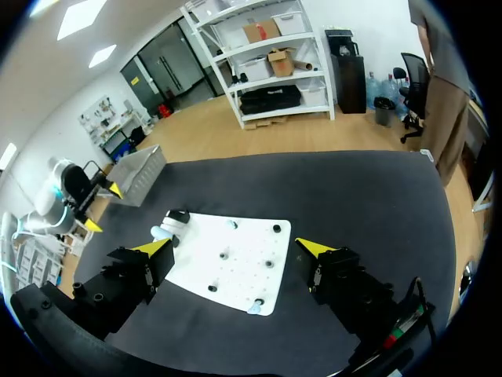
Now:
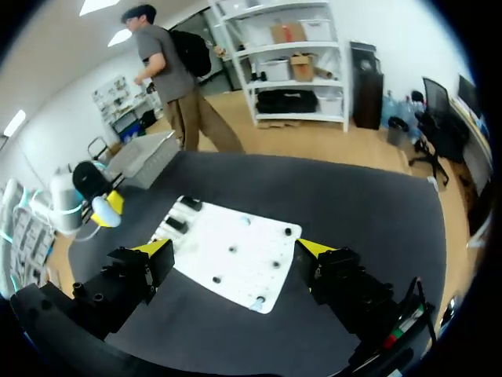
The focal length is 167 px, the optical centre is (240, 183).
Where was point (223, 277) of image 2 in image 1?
[218, 285]
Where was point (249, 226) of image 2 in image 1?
[236, 229]
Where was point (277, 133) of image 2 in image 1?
[265, 132]
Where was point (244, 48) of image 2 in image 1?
[221, 52]
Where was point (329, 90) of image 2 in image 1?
[311, 81]
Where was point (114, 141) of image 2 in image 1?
[107, 163]
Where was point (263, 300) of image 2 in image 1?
[261, 302]
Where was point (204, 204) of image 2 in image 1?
[191, 215]
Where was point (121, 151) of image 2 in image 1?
[113, 171]
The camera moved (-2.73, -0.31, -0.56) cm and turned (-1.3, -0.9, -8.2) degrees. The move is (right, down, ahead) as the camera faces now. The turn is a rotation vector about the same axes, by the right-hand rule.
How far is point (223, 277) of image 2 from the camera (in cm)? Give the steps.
In image 1: (218, 285)
Lens distortion: too large to triangulate
Depth by eye ~ 24.8 cm
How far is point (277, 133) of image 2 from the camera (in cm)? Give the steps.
In image 1: (265, 132)
Lens distortion: small
Corrected for the turn = (265, 132) rotated by (1.3, 0.9, 8.2) degrees = (275, 132)
Shift in x = 275 - 277 = -2 px, too small to triangulate
Depth by eye ~ 180.7 cm
